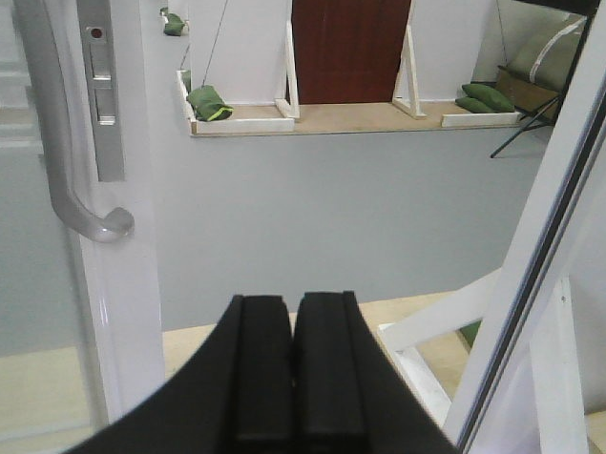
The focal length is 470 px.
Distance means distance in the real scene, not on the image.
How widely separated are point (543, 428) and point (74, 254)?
77.5 cm

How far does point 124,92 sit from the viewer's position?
0.433m

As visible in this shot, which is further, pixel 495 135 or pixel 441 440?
pixel 495 135

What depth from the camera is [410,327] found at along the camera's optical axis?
1.243 metres

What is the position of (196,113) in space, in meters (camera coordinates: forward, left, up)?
(2.704, 0.616, 0.660)

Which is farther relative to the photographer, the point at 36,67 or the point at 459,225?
the point at 459,225

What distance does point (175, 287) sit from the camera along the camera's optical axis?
1.563 metres

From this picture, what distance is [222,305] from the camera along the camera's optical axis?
4.969 feet

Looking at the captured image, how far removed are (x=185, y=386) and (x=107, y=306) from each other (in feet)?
1.704

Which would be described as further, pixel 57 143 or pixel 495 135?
pixel 495 135

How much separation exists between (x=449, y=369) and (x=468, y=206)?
1088 millimetres

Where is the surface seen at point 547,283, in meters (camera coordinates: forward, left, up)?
(0.754, -0.379, -0.088)

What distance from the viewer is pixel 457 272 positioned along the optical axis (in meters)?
1.794

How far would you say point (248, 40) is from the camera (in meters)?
2.992

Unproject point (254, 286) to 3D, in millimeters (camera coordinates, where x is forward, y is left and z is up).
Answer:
(1604, 163, -202)

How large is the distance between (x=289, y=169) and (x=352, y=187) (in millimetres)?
345

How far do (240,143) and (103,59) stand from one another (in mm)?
2262

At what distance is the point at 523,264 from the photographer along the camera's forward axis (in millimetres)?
771

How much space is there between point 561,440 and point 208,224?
141.9 cm

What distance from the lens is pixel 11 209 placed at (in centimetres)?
47.4

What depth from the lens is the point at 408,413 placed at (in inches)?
3.04

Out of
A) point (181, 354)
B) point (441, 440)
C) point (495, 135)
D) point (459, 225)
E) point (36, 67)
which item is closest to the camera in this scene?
point (441, 440)

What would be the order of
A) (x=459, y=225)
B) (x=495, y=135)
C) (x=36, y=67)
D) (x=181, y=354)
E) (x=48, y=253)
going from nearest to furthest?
(x=36, y=67), (x=48, y=253), (x=181, y=354), (x=459, y=225), (x=495, y=135)
